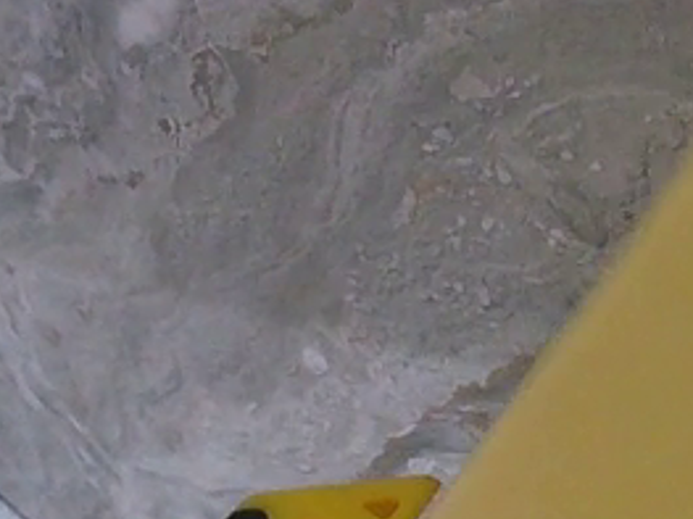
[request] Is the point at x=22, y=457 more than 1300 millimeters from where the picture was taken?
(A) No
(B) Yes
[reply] (A)
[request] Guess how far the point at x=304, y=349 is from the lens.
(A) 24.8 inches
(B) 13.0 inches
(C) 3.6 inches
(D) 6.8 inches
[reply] (B)
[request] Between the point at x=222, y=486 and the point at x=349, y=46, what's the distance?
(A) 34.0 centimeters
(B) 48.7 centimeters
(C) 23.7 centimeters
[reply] (C)
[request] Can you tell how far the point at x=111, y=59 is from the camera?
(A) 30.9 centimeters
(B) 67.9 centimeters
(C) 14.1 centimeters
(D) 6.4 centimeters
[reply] (A)
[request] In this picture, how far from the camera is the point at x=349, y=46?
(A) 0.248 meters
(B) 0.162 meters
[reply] (A)
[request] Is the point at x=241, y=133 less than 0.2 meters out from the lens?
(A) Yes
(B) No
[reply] (B)
